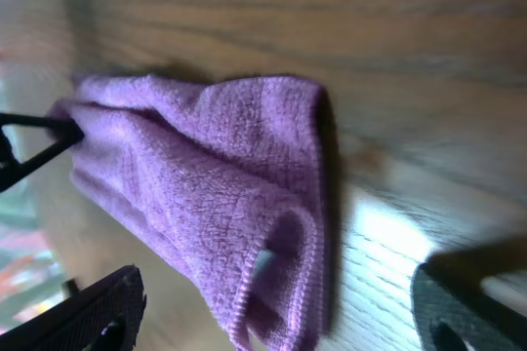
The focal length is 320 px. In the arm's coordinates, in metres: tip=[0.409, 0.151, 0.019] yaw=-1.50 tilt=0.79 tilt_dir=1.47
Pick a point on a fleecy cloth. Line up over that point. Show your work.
Fleecy cloth: pixel (197, 152)
Where the gripper would land: (336, 249)
Error right in the image ~ -0.069 m
Error up in the image ~ 0.027 m
Image right, in the arm's axes = (cos(yaw), sin(yaw)) = (cos(-1.50), sin(-1.50)) = (0.071, -0.997)
Image up, in the arm's axes = (-sin(yaw), cos(yaw)) = (0.997, 0.071)
Move = error right * image right + error up * image up = -0.069 * (0.071, -0.997) + 0.027 * (0.997, 0.071) = (0.022, 0.071) m
Target = tip + move = (0.409, 0.151) + (0.022, 0.071) = (0.431, 0.222) m
Length of the move = sqrt(0.022**2 + 0.071**2) = 0.074 m
Already lined up (within 0.02 m)? 0.074 >= 0.02, so no
